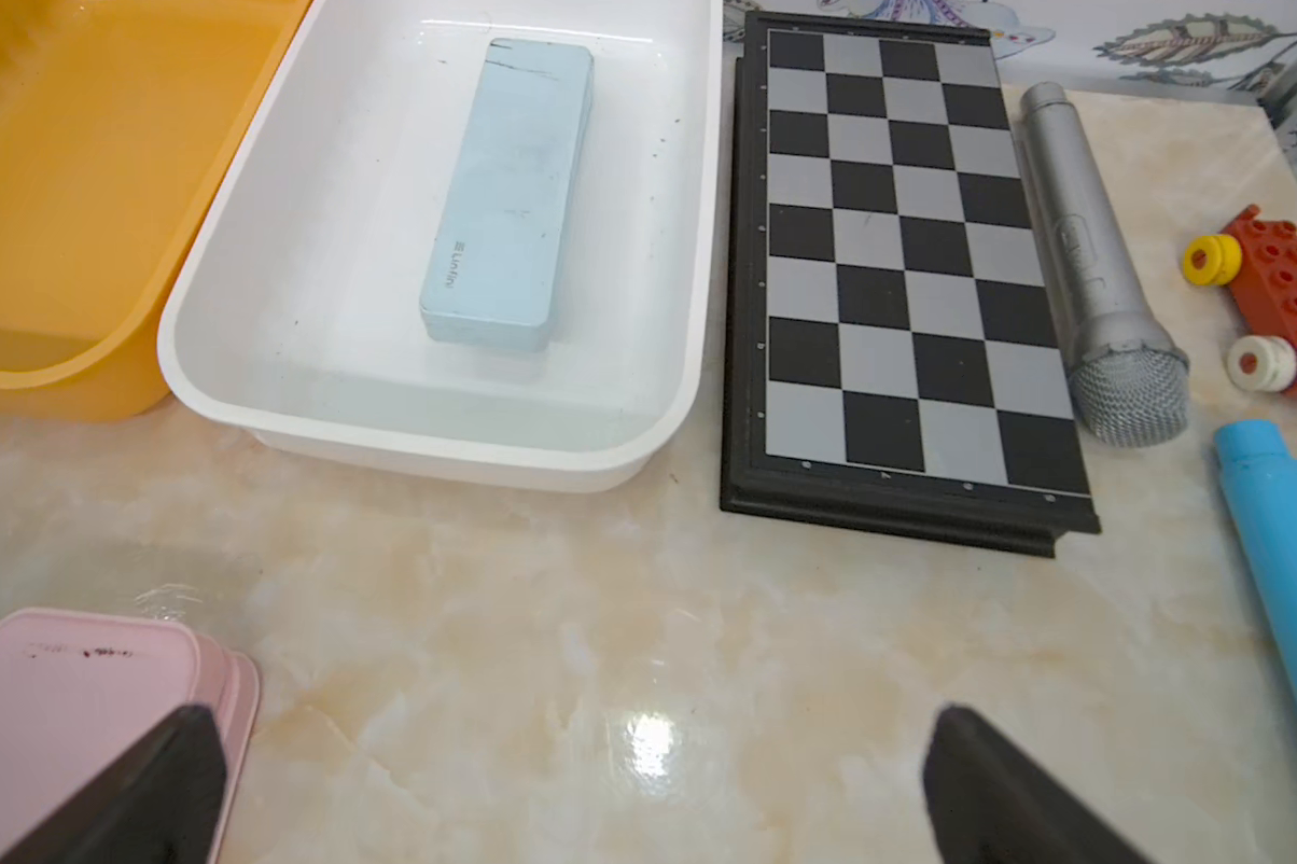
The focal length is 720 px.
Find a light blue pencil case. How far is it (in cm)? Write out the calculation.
Position in the image: (510, 185)
Endpoints: (452, 182), (569, 204)
Size in the image = sqrt((569 - 452)^2 + (204 - 182)^2) = 119 px
Real size ≈ 6.5 cm
Distance from the camera = focal length * real size / size in the image = 720 * 6.5 / 119 = 39.3 cm
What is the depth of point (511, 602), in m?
0.343
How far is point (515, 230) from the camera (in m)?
0.377
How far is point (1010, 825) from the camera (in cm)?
8.0
